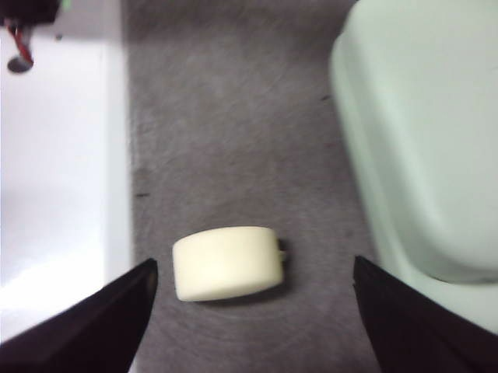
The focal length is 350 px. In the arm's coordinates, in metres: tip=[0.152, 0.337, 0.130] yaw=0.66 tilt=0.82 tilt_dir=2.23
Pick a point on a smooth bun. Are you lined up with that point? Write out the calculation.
Smooth bun: at (227, 263)
Spot straight below the gripper: (255, 305)
Gap right in the image ≈ -0.016 m
Gap up in the image ≈ 0.017 m
Image right, in the arm's axes = (cos(yaw), sin(yaw)) = (cos(0.66), sin(0.66)) = (0.790, 0.613)
Image up, in the arm's axes = (-sin(yaw), cos(yaw)) = (-0.613, 0.790)
Move = gap right × image right + gap up × image up = -0.016 × (0.790, 0.613) + 0.017 × (-0.613, 0.790) = (-0.023, 0.004) m
Goal = tip + move = (0.152, 0.337) + (-0.023, 0.004) = (0.129, 0.341) m
Length of the move = √((-0.023)² + 0.004²) = 0.023 m
Lined up (within 0.02 m)? 0.023 ≥ 0.02, so no
